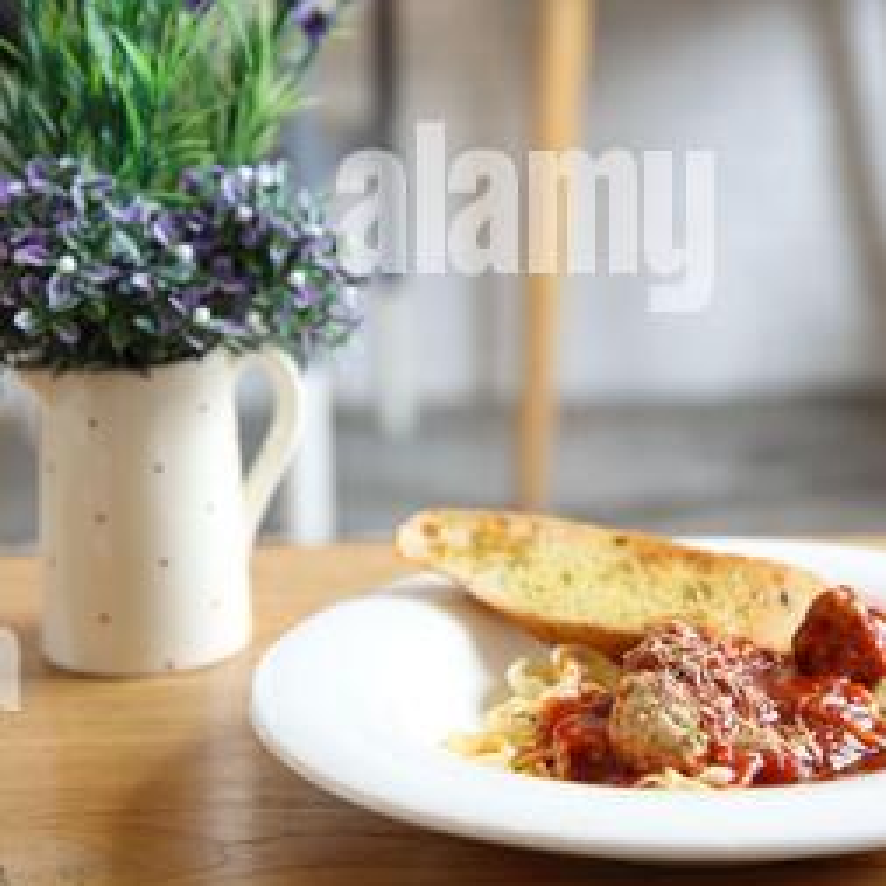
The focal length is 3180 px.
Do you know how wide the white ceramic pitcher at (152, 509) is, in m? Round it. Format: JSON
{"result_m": 0.1}
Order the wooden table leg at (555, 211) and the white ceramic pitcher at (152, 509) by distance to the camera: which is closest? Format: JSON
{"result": "white ceramic pitcher"}
